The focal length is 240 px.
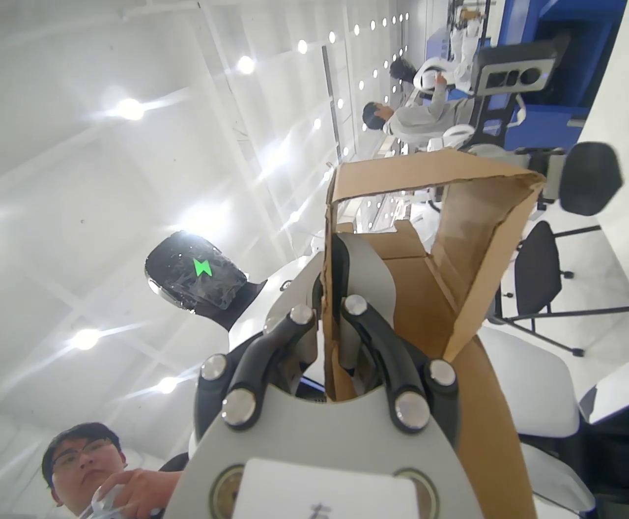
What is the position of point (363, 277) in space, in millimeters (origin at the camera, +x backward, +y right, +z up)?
(-100, 18, -12)

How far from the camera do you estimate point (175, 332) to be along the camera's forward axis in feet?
11.605

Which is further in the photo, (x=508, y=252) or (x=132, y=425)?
(x=132, y=425)

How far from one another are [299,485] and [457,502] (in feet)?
0.104

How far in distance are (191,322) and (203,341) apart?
377 mm

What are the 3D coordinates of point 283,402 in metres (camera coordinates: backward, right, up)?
(-0.061, -0.010, -0.041)

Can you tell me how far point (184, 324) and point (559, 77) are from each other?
454.7cm

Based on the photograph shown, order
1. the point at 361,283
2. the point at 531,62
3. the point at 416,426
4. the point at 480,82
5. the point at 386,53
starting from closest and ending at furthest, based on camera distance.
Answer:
the point at 416,426, the point at 361,283, the point at 531,62, the point at 480,82, the point at 386,53

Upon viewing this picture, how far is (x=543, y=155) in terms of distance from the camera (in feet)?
0.679

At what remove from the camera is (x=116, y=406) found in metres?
3.072

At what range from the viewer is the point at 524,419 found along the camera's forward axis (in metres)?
0.345

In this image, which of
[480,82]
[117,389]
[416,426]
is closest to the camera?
[416,426]

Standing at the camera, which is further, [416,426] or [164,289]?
[164,289]

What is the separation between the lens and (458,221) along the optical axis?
145 millimetres

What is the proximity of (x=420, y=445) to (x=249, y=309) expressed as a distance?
0.476m

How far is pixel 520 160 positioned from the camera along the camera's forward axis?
22.0 cm

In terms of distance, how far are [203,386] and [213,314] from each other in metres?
0.535

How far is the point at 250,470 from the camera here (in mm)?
47

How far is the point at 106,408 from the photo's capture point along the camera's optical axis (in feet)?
9.808

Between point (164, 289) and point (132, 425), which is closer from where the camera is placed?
point (164, 289)

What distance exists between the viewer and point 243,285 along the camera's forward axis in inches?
22.30

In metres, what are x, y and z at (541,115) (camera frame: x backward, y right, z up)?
(-0.796, 0.776, 0.476)

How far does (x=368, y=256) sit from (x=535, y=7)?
1.116m
